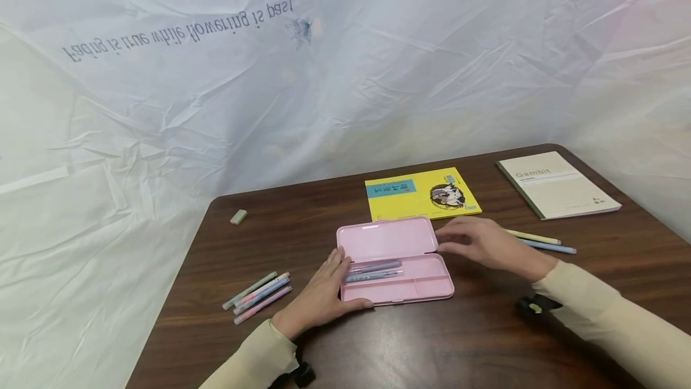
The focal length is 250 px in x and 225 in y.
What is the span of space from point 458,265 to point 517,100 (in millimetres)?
430

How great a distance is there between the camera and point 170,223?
576mm

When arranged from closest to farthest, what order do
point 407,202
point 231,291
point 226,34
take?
1. point 226,34
2. point 231,291
3. point 407,202

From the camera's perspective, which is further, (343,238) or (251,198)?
(251,198)

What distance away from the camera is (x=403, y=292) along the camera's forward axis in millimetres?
446

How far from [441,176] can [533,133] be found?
0.267 meters

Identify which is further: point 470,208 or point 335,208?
point 335,208

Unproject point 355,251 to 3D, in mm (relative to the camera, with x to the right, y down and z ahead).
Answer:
(22, 136, 517)

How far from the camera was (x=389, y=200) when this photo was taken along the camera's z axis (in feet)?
2.026

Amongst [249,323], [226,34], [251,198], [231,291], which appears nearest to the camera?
[226,34]

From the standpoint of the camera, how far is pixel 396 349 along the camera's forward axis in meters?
0.395

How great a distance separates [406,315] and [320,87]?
51.1 cm

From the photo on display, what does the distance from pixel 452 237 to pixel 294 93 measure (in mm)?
455

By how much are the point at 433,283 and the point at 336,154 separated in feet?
1.299

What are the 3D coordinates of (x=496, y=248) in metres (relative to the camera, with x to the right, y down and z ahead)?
(0.220, 0.089, 0.361)

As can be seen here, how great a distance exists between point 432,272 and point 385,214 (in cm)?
17.6

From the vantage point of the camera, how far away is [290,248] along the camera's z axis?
22.67 inches

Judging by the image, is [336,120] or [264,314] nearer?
[264,314]

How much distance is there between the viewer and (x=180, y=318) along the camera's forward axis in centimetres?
49.2

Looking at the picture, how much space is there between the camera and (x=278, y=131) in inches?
23.99

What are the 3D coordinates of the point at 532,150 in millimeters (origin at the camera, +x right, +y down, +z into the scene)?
(497, -123, 661)

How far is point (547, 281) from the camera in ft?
1.061

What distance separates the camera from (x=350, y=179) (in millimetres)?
704
